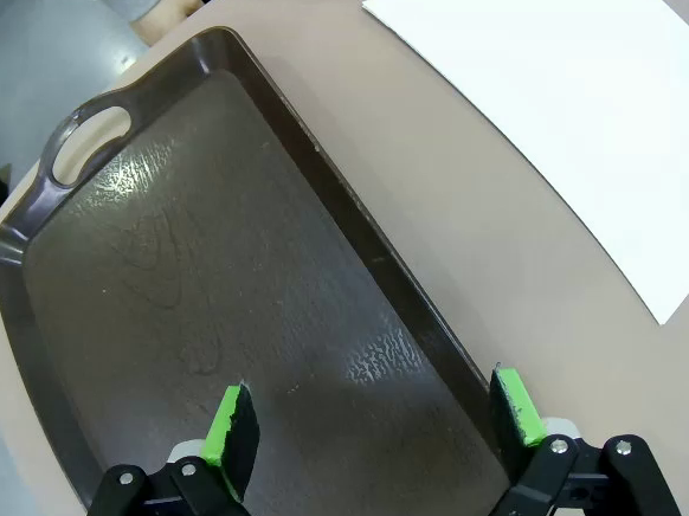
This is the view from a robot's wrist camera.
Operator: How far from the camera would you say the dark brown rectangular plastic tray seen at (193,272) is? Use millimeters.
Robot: Approximately 260 millimeters.
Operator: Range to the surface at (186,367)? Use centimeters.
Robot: Looks like 25.2 centimeters.
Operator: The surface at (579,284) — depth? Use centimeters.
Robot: Close to 22.3 centimeters.
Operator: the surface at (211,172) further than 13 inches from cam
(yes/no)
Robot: no
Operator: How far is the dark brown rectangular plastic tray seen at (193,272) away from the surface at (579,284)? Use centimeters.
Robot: Around 23.5 centimeters.
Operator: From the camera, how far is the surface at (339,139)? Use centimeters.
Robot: About 25.9 centimeters.
